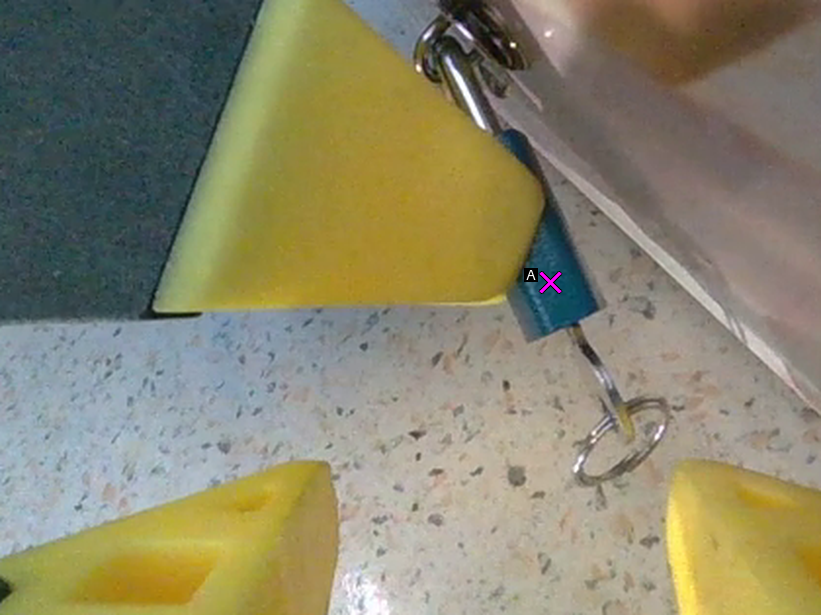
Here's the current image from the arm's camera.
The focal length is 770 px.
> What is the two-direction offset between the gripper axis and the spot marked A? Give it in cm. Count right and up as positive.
0.6, 2.4
